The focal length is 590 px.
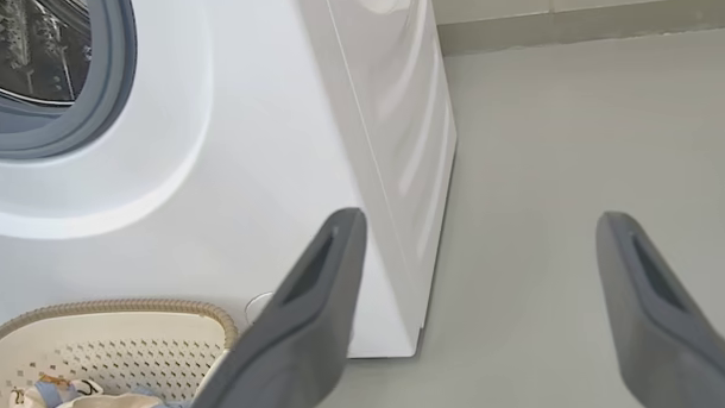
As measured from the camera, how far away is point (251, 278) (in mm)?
580

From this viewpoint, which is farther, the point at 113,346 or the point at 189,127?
the point at 113,346

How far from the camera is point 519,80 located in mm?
1026

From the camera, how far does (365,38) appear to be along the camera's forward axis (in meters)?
0.507

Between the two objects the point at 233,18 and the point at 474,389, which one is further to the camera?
the point at 474,389

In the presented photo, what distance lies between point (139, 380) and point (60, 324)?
9.6 cm

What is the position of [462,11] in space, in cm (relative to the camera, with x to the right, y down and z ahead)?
(19.9, -38.1, 113.0)

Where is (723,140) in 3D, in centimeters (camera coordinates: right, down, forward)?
(50.3, -8.3, 75.2)

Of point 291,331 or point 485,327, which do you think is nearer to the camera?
point 291,331

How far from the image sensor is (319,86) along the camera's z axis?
426 millimetres

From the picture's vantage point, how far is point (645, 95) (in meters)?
0.885

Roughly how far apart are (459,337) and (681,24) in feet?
2.524

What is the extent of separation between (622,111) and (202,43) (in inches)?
26.83

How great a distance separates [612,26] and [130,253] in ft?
2.936

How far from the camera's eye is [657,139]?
0.797 meters

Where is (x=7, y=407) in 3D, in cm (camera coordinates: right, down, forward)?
(-33.5, 19.2, 64.6)

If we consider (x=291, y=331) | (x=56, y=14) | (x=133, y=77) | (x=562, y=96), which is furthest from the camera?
(x=562, y=96)

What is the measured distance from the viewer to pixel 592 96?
927 millimetres

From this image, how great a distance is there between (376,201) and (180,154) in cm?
16.4

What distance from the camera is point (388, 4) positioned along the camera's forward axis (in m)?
0.572

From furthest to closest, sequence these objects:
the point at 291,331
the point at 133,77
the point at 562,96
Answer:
the point at 562,96 > the point at 133,77 > the point at 291,331

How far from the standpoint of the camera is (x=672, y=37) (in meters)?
1.013

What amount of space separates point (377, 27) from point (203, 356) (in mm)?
362
